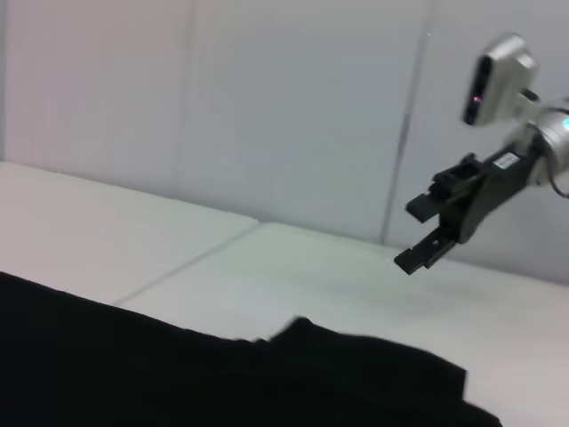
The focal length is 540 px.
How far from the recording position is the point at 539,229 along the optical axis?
815 mm

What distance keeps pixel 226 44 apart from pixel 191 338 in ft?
1.86

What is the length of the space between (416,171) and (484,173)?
1.099 feet

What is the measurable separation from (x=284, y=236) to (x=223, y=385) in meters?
0.44

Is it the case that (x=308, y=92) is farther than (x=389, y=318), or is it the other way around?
(x=308, y=92)

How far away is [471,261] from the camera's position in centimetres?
85.0

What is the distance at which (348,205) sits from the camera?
90.1 cm

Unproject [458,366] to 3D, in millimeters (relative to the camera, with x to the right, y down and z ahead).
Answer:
(164, 138, 500)

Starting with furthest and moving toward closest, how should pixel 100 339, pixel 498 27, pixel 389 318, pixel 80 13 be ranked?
pixel 80 13 → pixel 498 27 → pixel 389 318 → pixel 100 339

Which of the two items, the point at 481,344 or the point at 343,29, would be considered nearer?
the point at 481,344

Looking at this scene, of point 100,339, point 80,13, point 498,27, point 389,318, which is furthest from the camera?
point 80,13

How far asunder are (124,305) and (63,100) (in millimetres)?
610

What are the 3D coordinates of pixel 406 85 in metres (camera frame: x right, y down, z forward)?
(0.195, -0.200, 0.830)

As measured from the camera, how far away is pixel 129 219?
2.766 ft

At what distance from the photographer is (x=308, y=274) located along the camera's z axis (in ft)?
2.33

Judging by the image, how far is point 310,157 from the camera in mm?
903

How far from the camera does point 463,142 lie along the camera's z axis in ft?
2.70

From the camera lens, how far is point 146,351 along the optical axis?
47.5 cm

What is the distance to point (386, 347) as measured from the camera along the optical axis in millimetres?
515

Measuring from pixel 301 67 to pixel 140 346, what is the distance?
552mm

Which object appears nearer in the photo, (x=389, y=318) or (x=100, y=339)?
(x=100, y=339)

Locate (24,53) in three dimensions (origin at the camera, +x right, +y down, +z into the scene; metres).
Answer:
(-0.477, -0.306, 1.028)

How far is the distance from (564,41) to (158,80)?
0.64 meters
